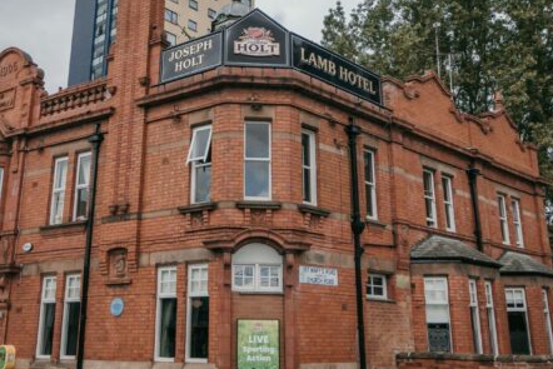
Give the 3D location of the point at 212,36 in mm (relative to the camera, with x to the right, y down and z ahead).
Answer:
(-1660, -3784, 14660)

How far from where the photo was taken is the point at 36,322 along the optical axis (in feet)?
51.7

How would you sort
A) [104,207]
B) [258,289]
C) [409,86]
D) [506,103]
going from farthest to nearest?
1. [506,103]
2. [409,86]
3. [104,207]
4. [258,289]

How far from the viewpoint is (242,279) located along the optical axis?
1299 centimetres

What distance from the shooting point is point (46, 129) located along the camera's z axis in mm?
17209

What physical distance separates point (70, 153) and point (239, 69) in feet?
19.8

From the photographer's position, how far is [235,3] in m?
18.8

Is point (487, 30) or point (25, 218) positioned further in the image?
point (487, 30)

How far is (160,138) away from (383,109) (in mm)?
6554

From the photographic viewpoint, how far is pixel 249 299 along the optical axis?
12.8 metres

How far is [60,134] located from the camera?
55.9ft

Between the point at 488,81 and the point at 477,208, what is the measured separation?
11.1 metres

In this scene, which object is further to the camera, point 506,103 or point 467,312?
point 506,103

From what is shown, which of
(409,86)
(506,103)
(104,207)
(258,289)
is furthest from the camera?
(506,103)

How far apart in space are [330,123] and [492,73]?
14.8m

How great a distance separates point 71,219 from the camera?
1611 cm

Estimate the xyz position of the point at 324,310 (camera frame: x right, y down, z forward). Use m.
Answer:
(1.10, 2.94, 13.59)

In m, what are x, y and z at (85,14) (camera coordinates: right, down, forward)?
(-23.25, -20.73, 68.72)

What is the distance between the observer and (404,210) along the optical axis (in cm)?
1681

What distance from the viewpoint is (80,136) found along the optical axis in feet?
54.3

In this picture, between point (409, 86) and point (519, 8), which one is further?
point (519, 8)

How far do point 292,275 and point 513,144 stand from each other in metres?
14.7

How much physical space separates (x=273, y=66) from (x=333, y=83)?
199 cm
